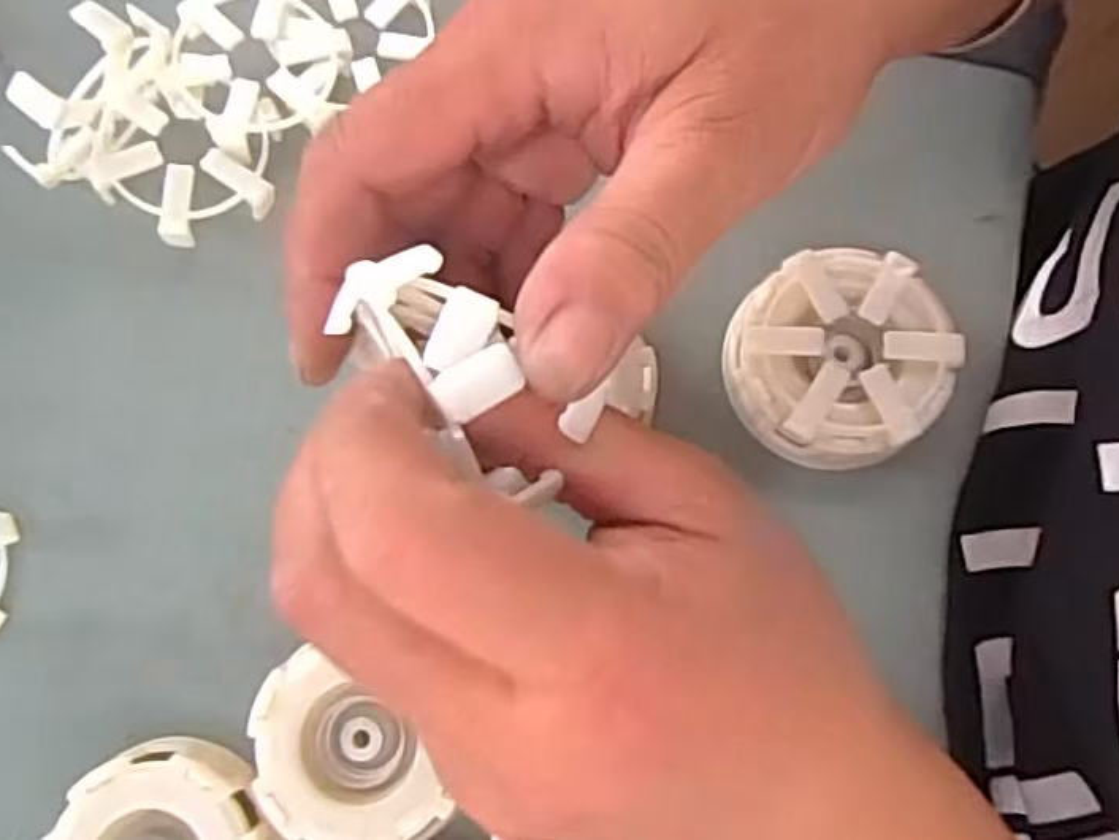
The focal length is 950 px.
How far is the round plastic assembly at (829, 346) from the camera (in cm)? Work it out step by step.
Edge pixels: (721, 358), (965, 358)
Actual span: about 7.2 cm
Span in the image = 965 - 721 = 244 px
Depth = focal length * actual span / span in the image = 950 * 7.2 / 244 = 28.0 cm
